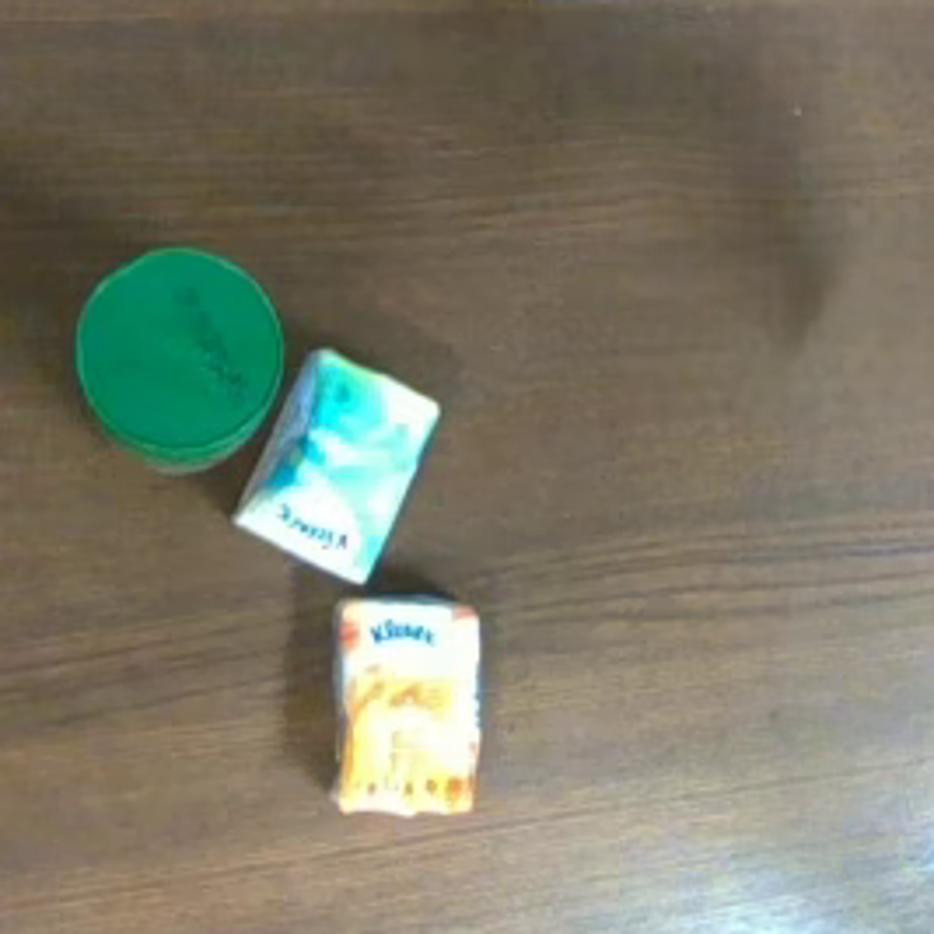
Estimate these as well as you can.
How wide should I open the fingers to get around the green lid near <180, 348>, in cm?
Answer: About 6.4 cm.
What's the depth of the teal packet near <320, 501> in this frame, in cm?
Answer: About 41.5 cm.
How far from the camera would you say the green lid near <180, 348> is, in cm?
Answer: About 36.3 cm.
